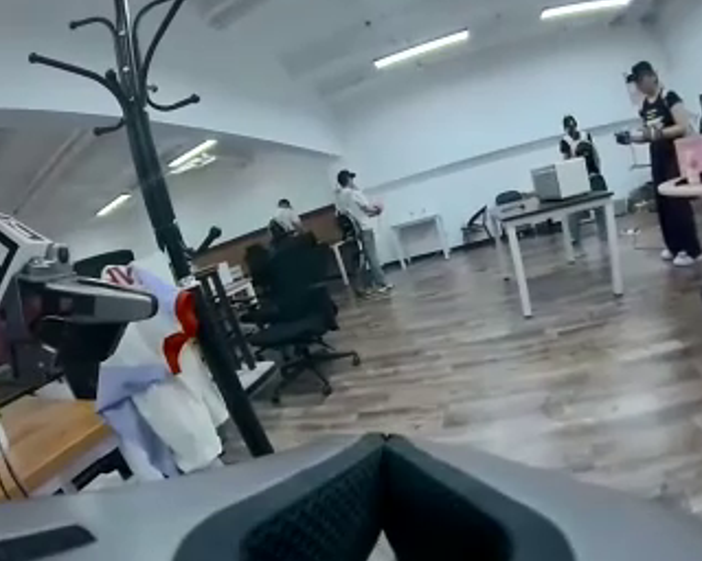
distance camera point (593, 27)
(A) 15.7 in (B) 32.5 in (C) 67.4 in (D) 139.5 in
D
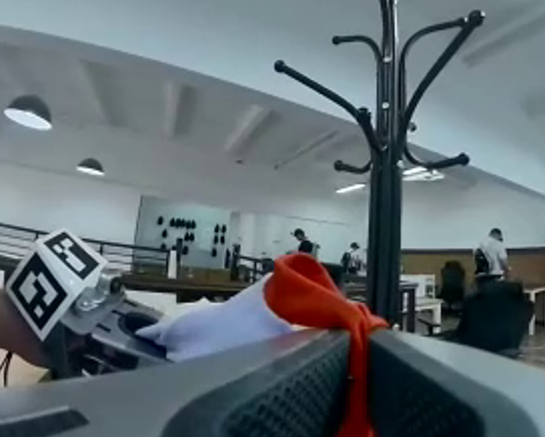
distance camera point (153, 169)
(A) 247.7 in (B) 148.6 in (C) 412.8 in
A
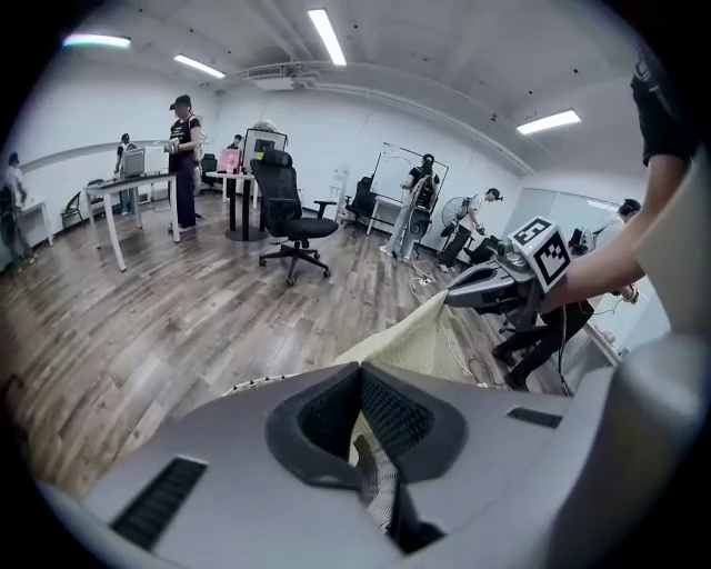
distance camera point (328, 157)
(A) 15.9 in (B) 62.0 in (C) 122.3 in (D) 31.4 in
C
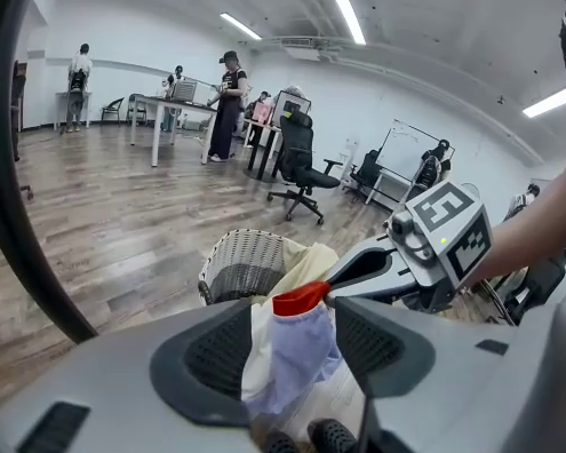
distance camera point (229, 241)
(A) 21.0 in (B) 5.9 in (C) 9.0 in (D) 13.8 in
A
